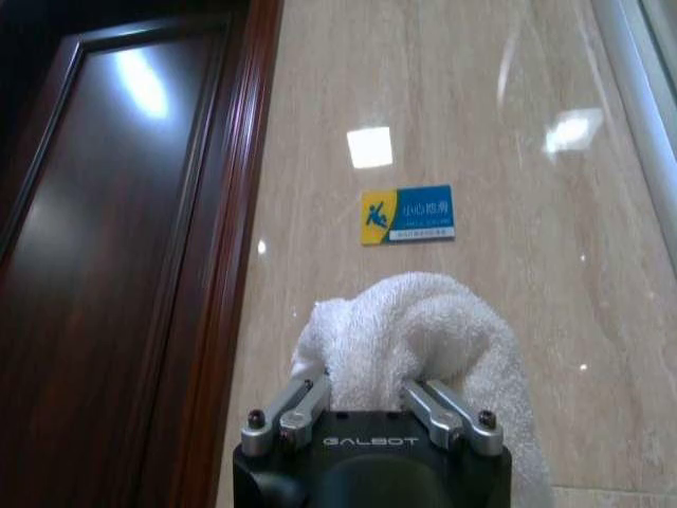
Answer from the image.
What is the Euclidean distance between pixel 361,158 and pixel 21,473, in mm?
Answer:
From pixel 361,158 to pixel 21,473 it is 612mm.
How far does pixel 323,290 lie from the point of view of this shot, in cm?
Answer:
From the lens, pixel 323,290 is about 40.4cm away.
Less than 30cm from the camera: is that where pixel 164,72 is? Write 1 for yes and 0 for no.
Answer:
0
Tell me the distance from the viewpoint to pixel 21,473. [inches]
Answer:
The z-distance from the camera to pixel 21,473 is 20.2in.
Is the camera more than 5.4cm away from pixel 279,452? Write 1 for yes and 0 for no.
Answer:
1
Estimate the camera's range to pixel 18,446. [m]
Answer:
Along the camera's viewing axis, pixel 18,446 is 0.531m out.
